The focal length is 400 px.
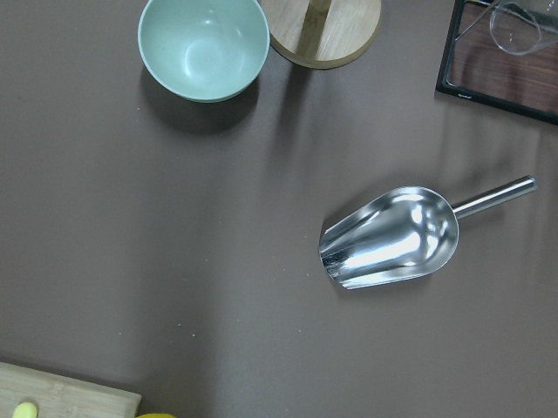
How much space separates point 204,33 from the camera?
46.2 cm

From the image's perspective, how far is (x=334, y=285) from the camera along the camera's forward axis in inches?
18.19

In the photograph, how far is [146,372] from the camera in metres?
0.438

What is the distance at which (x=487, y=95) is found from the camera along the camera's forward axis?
1.603 ft

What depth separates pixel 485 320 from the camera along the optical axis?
1.551ft

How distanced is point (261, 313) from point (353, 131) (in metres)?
0.238

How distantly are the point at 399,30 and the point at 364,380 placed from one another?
16.51 inches

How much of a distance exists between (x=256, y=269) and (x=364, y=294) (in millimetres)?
127

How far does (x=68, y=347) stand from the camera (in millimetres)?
434

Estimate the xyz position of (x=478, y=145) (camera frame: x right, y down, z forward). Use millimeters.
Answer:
(241, -75, 490)

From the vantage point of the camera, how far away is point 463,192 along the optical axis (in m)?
0.484

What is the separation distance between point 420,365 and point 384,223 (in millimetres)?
171

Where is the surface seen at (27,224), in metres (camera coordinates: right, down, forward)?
(-0.277, 0.018, 0.442)

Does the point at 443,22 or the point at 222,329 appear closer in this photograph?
the point at 222,329

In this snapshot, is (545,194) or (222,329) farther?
(545,194)

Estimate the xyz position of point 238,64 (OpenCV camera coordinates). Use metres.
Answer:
(-0.047, -0.163, 0.459)

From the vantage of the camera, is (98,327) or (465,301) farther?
(465,301)

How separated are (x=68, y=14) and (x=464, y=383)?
626 millimetres

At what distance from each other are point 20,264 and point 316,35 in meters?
0.422

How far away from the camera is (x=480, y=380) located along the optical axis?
1.530 feet

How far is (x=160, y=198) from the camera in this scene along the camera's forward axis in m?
0.455
